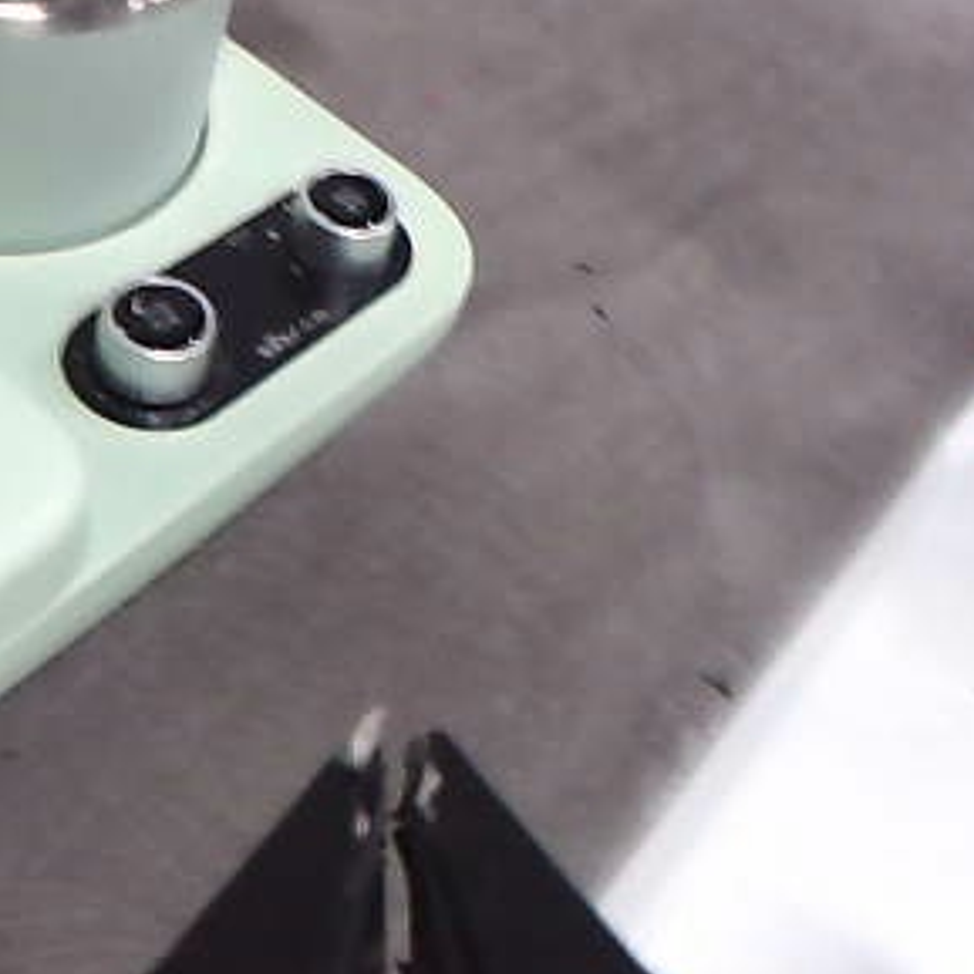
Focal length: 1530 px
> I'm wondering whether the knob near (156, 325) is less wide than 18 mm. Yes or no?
no
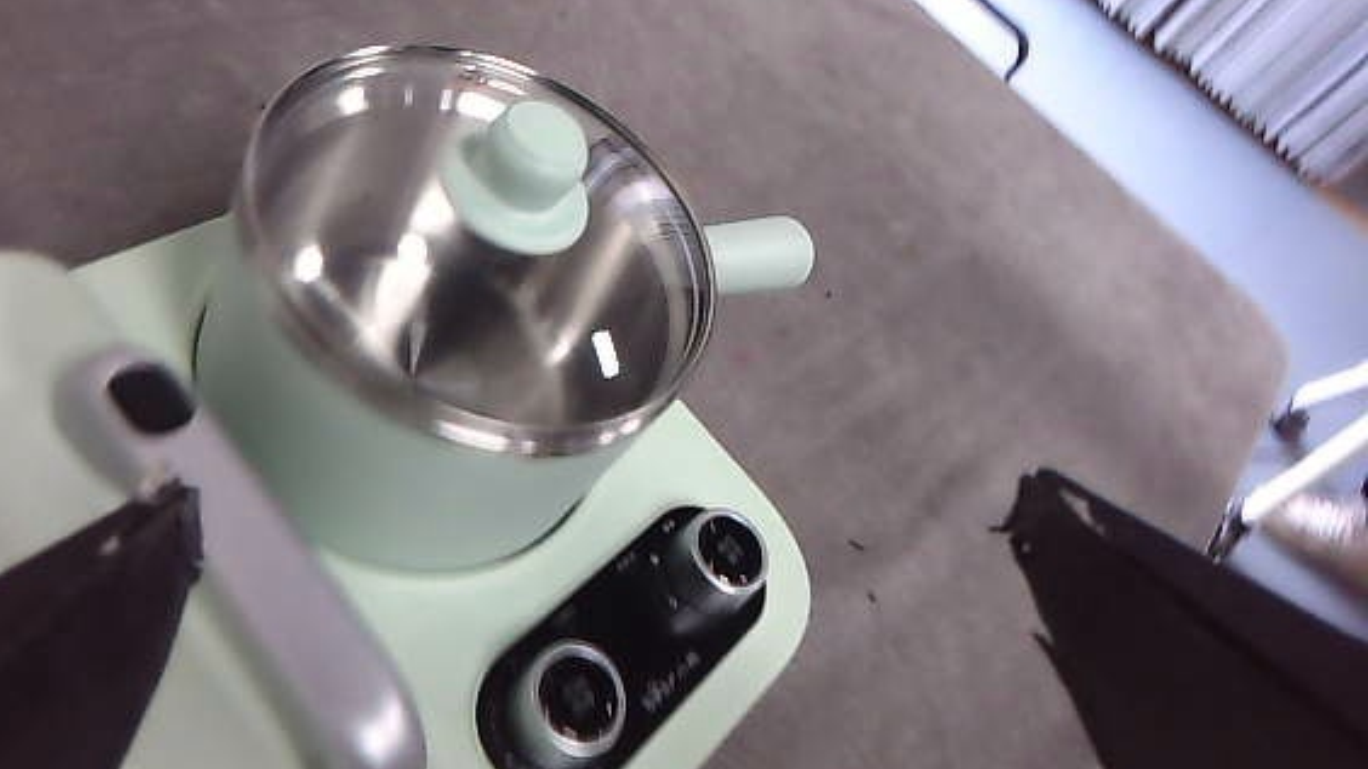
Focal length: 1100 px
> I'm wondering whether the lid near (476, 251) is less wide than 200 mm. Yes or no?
yes
